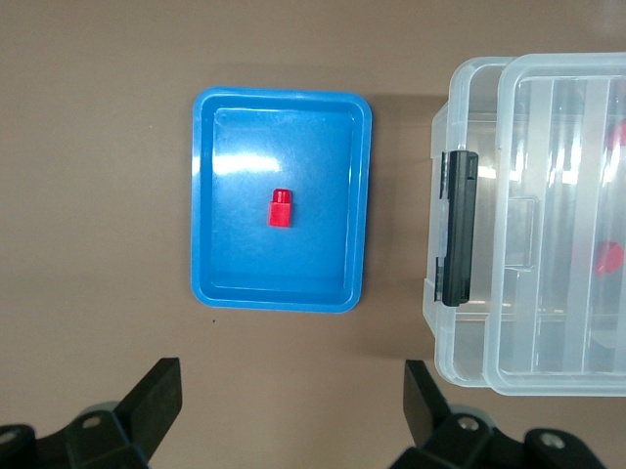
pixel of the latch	(x=458, y=226)
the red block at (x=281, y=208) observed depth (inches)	22
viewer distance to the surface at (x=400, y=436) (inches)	25
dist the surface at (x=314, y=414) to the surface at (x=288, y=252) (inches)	11
